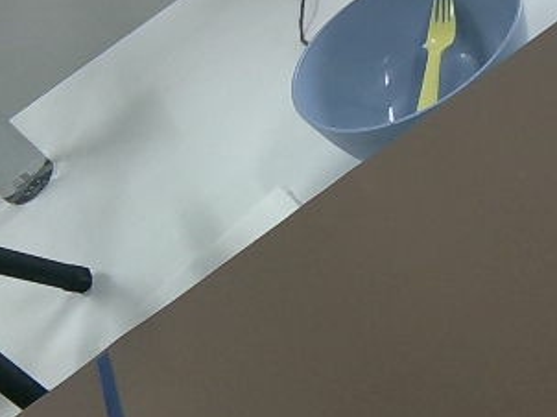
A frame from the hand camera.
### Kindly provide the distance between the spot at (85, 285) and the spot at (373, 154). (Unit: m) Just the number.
0.322

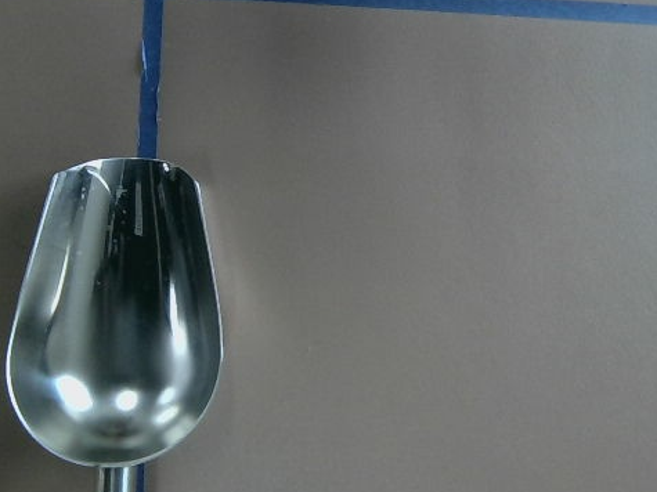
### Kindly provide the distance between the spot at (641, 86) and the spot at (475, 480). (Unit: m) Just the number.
0.234

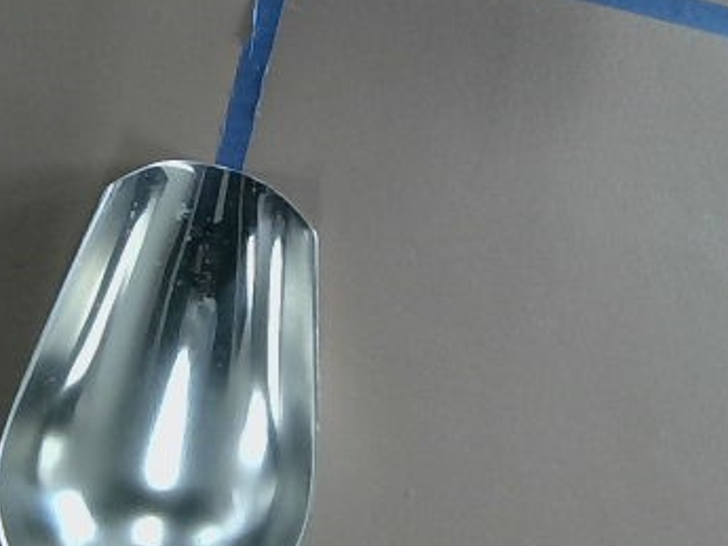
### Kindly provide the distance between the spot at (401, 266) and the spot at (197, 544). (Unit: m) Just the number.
0.115

